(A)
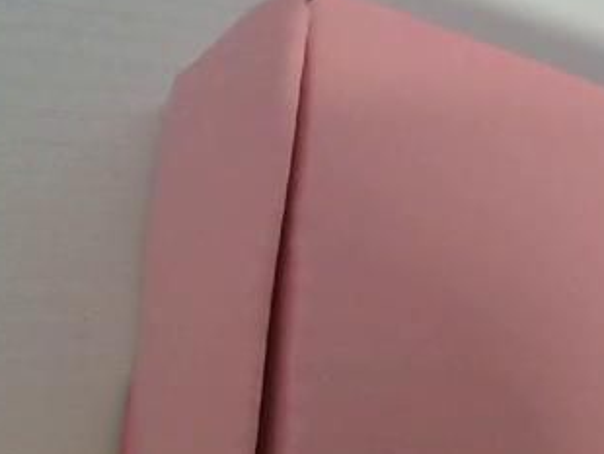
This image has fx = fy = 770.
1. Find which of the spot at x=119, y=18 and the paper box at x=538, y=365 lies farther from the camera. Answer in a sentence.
Measured from the camera, the farther of the spot at x=119, y=18 and the paper box at x=538, y=365 is the spot at x=119, y=18.
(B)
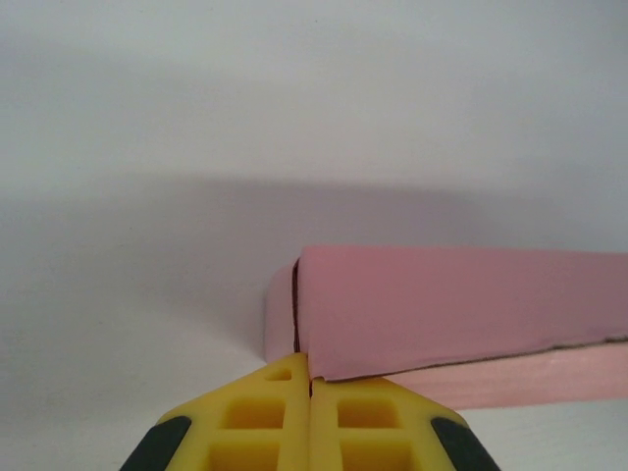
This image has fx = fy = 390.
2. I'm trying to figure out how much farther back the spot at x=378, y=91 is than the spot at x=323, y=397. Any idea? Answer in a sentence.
The distance from the camera to the spot at x=378, y=91 exceeds that to the spot at x=323, y=397 by 19.9 cm.
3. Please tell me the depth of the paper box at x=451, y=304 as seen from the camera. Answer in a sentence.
Looking through the camera, the paper box at x=451, y=304 is about 10.1 cm away.
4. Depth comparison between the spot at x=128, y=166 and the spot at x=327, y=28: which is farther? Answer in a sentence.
Of the two, the spot at x=128, y=166 and the spot at x=327, y=28, the farther is the spot at x=327, y=28.
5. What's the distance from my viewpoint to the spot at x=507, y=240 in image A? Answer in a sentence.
The range from the camera to the spot at x=507, y=240 in image A is 9.2 cm.
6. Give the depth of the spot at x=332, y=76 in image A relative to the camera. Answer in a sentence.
The spot at x=332, y=76 in image A is at a depth of 8.7 cm.
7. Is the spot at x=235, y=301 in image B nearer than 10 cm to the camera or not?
no
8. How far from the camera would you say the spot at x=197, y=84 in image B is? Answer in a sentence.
The range from the camera to the spot at x=197, y=84 in image B is 21.4 cm.
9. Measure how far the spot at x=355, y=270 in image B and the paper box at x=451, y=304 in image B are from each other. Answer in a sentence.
From the spot at x=355, y=270 in image B to the paper box at x=451, y=304 in image B it is 2.7 cm.
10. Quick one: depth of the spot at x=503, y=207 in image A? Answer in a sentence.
The z-distance from the camera to the spot at x=503, y=207 in image A is 9.3 cm.
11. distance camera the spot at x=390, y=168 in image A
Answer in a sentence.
The range from the camera to the spot at x=390, y=168 in image A is 8.8 cm.
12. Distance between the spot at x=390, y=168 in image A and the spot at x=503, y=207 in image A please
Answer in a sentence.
The segment joining the spot at x=390, y=168 in image A and the spot at x=503, y=207 in image A has a length of 1.6 cm.
